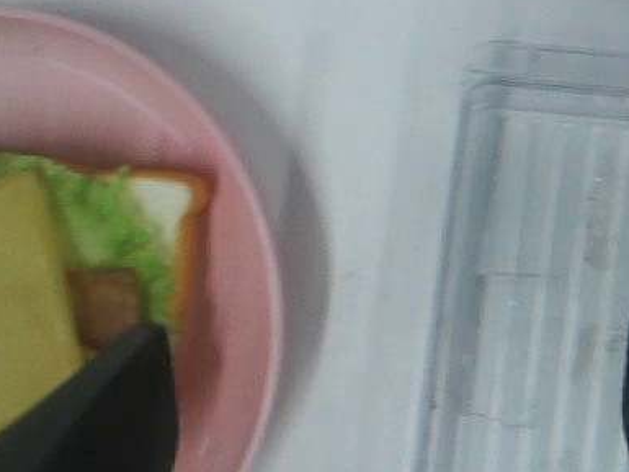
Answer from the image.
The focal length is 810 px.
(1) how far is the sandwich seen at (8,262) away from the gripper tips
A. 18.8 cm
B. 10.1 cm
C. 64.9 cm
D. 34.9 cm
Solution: A
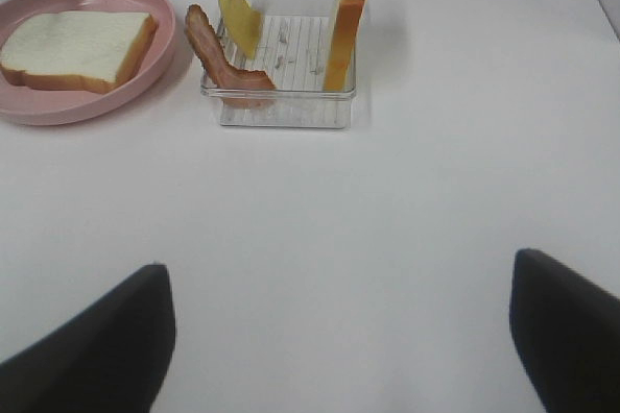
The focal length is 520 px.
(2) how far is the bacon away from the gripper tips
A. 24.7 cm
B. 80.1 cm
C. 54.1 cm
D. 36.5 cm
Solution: D
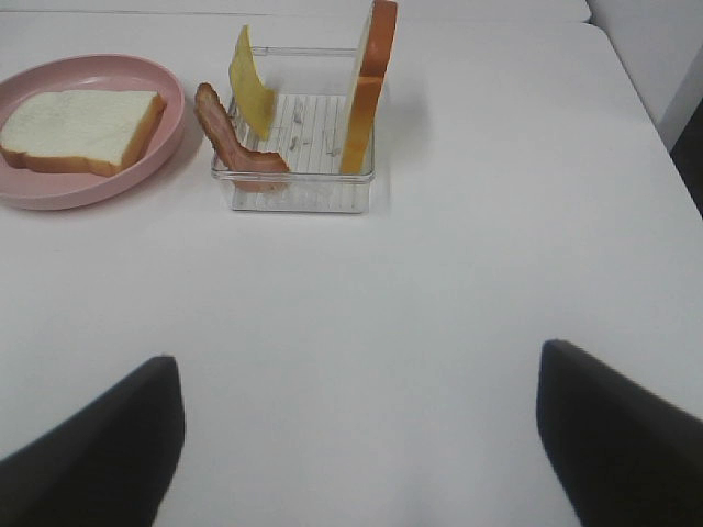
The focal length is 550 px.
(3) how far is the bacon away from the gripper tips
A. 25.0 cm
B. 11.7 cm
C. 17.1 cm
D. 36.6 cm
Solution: D
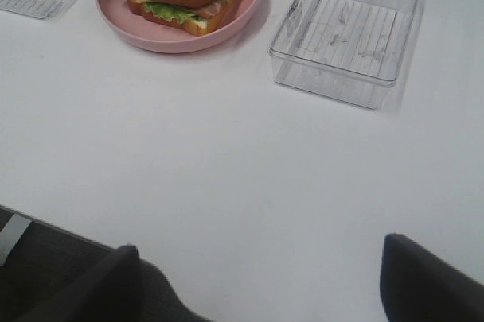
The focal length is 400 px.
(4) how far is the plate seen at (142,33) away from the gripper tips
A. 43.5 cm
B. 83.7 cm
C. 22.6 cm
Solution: A
